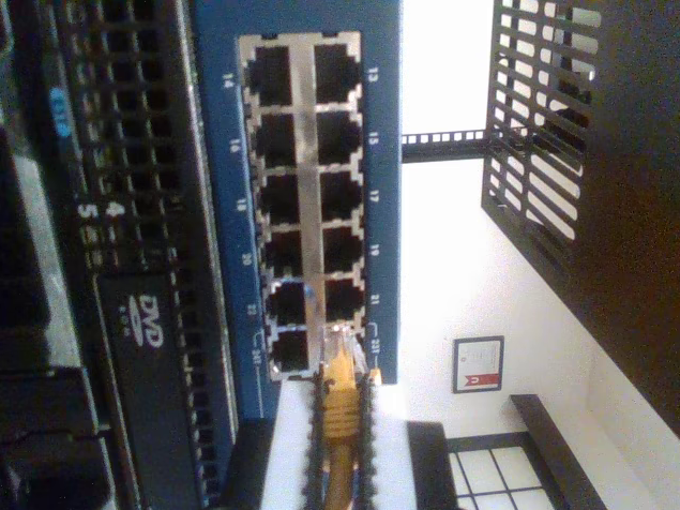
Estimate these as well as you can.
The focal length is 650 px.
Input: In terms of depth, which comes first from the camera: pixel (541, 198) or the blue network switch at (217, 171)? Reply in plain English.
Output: It looks like the blue network switch at (217, 171) is nearer.
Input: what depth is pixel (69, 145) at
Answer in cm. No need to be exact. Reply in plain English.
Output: It's 13 centimetres away.
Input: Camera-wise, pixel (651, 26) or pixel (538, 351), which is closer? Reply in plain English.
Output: Pixel (651, 26) is closer to the camera.
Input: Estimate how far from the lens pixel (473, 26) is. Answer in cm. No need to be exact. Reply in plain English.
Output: Looks like 247 centimetres.
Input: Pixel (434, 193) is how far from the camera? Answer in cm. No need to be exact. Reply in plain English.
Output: Looks like 282 centimetres.
